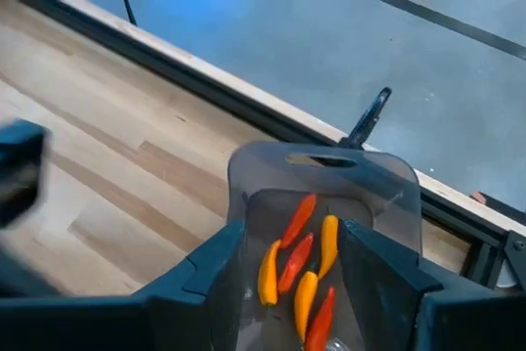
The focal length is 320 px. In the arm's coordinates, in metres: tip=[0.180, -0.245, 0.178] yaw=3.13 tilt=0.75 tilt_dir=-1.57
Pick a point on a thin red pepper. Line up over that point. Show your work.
Thin red pepper: at (300, 253)
Where the gripper would land: (284, 275)
Error right in the image: about 0.014 m
Error up in the image: about 0.018 m
Image right, in the arm's axes = (cos(yaw), sin(yaw)) = (cos(3.13), sin(3.13)) = (-1.000, 0.012)
Image up, in the arm's axes = (-sin(yaw), cos(yaw)) = (-0.012, -1.000)
Move = error right * image right + error up * image up = 0.014 * (-1.000, 0.012) + 0.018 * (-0.012, -1.000) = (-0.014, -0.018) m
Goal = tip + move = (0.180, -0.245) + (-0.014, -0.018) = (0.166, -0.263) m
Distance to move = sqrt((-0.014)^2 + (-0.018)^2) = 0.023 m
Lined up to begin with (within 0.02 m)? 0.023 >= 0.02, so no
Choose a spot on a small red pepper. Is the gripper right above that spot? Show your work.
Small red pepper: at (318, 335)
Where the gripper would land: (284, 275)
Error right in the image: about 0.027 m
Error up in the image: about -0.047 m
Image right, in the arm's axes = (cos(yaw), sin(yaw)) = (cos(3.13), sin(3.13)) = (-1.000, 0.012)
Image up, in the arm's axes = (-sin(yaw), cos(yaw)) = (-0.012, -1.000)
Move = error right * image right + error up * image up = 0.027 * (-1.000, 0.012) + (-0.047) * (-0.012, -1.000) = (-0.026, 0.047) m
Goal = tip + move = (0.180, -0.245) + (-0.026, 0.047) = (0.154, -0.198) m
Distance to move = sqrt((-0.026)^2 + 0.047^2) = 0.054 m
Lined up (within 0.02 m)? 0.054 >= 0.02, so no
